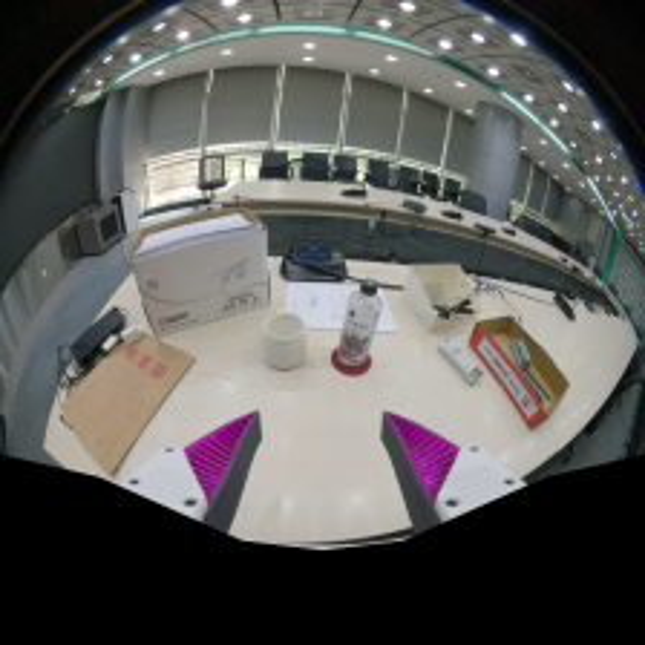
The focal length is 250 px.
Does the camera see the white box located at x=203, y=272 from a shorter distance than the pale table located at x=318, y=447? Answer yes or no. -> no
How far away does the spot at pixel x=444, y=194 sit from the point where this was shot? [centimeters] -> ~515.6 centimeters
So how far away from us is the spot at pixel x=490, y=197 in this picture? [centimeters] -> ~339.5 centimeters
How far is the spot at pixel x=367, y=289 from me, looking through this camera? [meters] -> ~0.429 meters
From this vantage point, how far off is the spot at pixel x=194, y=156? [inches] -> ~144.9 inches
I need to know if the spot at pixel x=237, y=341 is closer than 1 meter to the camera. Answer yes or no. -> yes
